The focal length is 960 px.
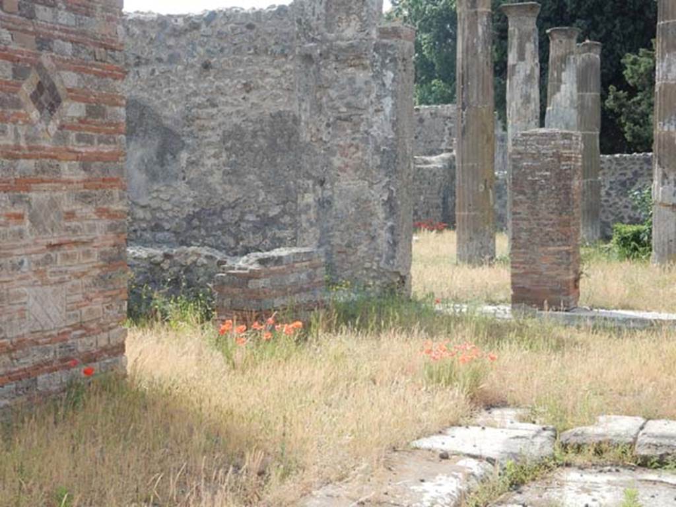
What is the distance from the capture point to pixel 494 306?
35.3 feet

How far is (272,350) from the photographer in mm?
6750

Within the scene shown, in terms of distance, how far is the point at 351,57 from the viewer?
10.1 metres

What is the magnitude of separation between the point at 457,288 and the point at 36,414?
727 centimetres

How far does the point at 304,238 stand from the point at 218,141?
4.71ft

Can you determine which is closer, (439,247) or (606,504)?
(606,504)

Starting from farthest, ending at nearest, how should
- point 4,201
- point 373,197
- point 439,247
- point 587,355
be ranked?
1. point 439,247
2. point 373,197
3. point 587,355
4. point 4,201

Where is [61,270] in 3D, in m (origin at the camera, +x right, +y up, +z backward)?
(-1.56, -0.10, -5.44)

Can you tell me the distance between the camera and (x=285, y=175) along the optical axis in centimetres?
1030

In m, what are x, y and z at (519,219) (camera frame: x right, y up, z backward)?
(1.92, 0.36, -10.14)

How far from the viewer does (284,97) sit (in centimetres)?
1030

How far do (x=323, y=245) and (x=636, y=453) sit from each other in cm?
550

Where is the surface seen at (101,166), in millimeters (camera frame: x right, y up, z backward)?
(-1417, 520, -5758)

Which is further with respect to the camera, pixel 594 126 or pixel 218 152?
pixel 594 126

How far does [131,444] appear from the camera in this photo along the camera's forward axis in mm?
4730

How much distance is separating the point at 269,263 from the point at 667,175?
7.78 metres

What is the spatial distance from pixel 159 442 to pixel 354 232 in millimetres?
5582

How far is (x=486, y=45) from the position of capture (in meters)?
15.1

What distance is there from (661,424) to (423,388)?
57.0 inches

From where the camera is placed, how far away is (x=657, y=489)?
471 centimetres

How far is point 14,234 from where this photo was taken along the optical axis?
5109 millimetres

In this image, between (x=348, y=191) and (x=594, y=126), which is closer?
(x=348, y=191)

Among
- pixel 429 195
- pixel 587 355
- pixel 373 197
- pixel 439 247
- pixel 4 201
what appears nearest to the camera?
pixel 4 201
